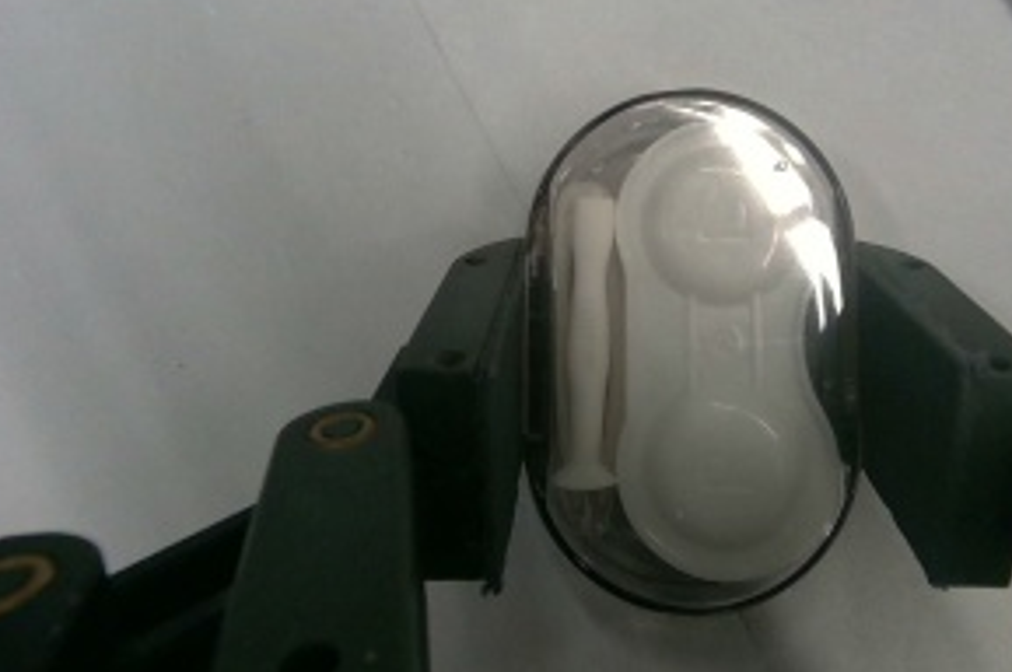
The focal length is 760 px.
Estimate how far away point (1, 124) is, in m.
0.118
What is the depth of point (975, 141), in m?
0.113
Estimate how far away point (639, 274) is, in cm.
8.1
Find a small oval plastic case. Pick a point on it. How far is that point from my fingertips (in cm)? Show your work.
Where the fingertips would meet: pixel (675, 309), depth ≈ 11.2 cm
Small oval plastic case: pixel (691, 449), depth ≈ 7.9 cm
Forward = object depth - fingertip depth = 7.9 - 11.2 = -3.3 cm
Right of the fingertips ≈ -0.1 cm
Down from the fingertips ≈ 1.3 cm
Distance = sqrt(forward^2 + right^2 + down^2) = sqrt((-3.3)^2 + (-0.1)^2 + 1.3^2) = 3.5 cm
